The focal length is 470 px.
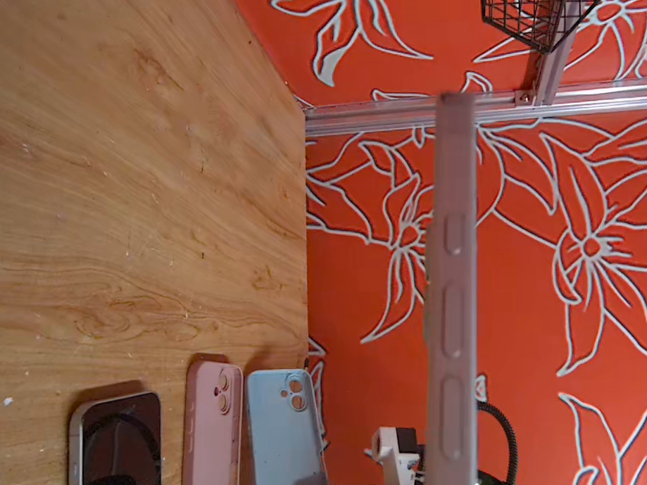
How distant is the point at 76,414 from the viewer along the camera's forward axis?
0.309 m

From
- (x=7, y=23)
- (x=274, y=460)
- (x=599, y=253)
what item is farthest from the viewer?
(x=599, y=253)

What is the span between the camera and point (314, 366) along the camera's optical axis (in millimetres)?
792

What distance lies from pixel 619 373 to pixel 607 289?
12.5 centimetres

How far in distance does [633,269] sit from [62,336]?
0.728 m

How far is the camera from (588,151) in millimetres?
730

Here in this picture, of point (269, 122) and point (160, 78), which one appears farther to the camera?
point (269, 122)

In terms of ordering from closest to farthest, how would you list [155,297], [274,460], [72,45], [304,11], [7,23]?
[7,23] → [72,45] → [155,297] → [274,460] → [304,11]

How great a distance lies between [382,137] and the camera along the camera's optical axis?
0.842 meters

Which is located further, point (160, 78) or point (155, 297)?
point (160, 78)

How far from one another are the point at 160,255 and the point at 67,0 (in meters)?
0.161

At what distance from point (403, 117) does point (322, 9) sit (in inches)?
9.64

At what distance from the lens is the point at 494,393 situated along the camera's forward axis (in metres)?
0.693

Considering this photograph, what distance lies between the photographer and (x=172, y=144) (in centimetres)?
44.4

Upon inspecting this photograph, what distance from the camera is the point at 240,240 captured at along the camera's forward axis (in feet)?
1.785

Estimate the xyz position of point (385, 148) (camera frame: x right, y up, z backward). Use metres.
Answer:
(0.114, 0.151, -0.836)

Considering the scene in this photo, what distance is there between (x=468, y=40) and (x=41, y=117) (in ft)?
1.751

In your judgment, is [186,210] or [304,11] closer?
[186,210]

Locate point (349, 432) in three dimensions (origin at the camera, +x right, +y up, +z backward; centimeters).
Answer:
(4.5, -28.6, -75.1)

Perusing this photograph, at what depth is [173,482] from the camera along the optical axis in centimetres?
39.2

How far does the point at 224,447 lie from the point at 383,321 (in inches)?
14.63

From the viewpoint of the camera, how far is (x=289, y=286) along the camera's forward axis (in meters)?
0.665

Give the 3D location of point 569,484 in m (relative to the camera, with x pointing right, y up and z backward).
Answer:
(0.370, -0.344, -0.629)
